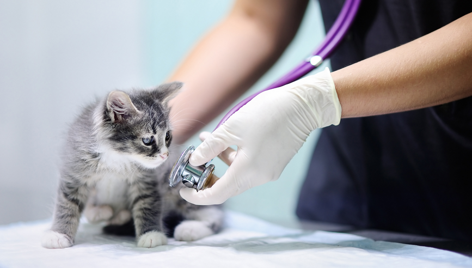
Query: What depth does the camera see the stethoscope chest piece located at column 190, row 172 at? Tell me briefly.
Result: About 42.0 cm from the camera.
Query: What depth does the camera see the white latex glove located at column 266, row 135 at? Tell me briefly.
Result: About 41.4 cm from the camera.
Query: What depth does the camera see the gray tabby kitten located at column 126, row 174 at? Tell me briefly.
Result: About 48.0 cm from the camera.
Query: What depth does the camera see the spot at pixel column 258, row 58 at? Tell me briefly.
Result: About 59.6 cm from the camera.
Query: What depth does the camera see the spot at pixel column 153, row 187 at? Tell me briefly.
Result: About 49.3 cm from the camera.
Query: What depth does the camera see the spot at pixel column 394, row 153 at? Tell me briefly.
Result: About 56.9 cm from the camera.
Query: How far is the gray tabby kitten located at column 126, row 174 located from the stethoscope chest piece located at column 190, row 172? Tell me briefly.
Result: Best guess: 9.7 cm.
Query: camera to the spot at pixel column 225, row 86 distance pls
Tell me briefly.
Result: I'd estimate 57.2 cm.
